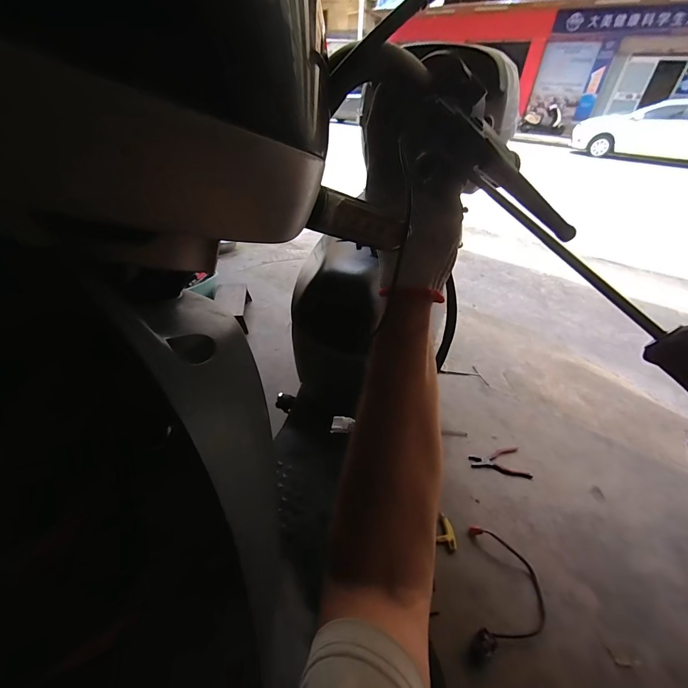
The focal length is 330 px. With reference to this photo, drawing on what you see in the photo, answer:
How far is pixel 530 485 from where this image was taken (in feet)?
3.579

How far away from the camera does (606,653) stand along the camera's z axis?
0.762 metres

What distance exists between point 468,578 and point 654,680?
41.3cm

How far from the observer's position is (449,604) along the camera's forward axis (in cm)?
81.2

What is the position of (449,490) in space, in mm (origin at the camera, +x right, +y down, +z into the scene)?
(339, 470, 1059)

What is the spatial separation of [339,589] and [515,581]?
87.3cm

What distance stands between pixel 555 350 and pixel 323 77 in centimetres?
244.9

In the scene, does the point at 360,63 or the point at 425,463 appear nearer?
the point at 360,63

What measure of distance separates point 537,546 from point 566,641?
20.5 centimetres

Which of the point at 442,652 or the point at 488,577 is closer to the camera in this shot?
the point at 442,652

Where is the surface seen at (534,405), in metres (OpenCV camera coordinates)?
(0.861, 0.279, 1.491)

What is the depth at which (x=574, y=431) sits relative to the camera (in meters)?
1.384

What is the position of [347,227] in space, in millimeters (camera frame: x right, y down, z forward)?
(2, -68, 193)

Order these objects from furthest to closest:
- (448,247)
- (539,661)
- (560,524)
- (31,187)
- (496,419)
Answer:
(496,419), (560,524), (539,661), (448,247), (31,187)

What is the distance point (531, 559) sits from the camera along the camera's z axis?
89.2cm

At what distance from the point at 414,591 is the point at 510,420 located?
4.132 feet

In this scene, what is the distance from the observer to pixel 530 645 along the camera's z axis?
0.755 metres

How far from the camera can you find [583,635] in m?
0.781

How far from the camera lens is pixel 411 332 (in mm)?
258

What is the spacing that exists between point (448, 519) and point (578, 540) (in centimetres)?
39.0

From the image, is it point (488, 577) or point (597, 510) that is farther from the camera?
point (597, 510)

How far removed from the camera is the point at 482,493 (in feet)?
3.436

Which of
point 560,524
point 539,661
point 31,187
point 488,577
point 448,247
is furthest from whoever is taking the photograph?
point 560,524
